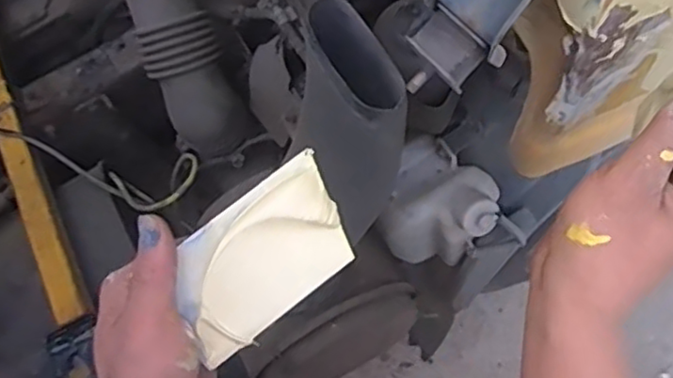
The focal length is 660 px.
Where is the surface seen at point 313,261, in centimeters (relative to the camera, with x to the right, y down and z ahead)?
(-1.4, 4.6, 41.6)

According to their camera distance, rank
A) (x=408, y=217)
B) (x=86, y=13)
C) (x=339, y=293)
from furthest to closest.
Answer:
1. (x=86, y=13)
2. (x=339, y=293)
3. (x=408, y=217)

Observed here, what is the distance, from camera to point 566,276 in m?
0.369

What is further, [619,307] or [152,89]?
[152,89]

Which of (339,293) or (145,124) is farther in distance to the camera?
(145,124)

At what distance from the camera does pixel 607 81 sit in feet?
1.498

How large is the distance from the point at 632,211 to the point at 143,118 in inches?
37.22

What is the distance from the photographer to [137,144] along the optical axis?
119.4cm

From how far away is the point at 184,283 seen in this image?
15.96 inches

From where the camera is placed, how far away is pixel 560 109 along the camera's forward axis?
1.589 ft

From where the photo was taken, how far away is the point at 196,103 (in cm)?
97.7

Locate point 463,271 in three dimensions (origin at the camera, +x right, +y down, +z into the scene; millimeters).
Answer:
(179, 116, 917)

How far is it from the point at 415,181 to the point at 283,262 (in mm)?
442

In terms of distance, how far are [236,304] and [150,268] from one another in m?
0.059

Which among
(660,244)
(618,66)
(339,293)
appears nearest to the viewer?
(660,244)

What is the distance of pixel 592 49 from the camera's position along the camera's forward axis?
40.3cm

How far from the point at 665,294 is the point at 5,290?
52.16 inches

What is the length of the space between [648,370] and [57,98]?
1.272 m

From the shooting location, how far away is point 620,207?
356mm

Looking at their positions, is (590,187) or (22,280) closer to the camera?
(590,187)

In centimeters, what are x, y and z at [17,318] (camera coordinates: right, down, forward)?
(-46.8, 19.0, 97.6)

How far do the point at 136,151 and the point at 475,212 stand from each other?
701 mm

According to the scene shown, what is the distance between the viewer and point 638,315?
4.787 feet
